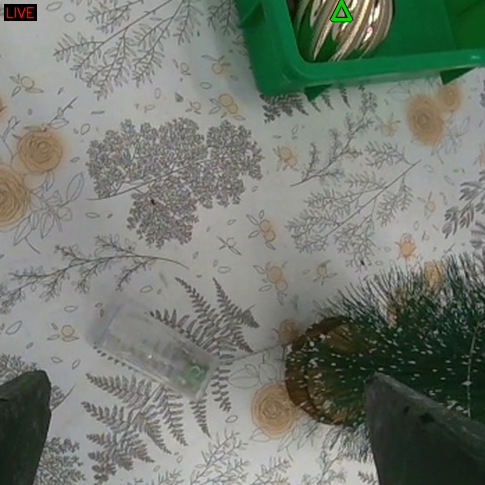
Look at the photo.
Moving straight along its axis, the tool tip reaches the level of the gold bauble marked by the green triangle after 0.306 metres.
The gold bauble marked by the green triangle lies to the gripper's right.
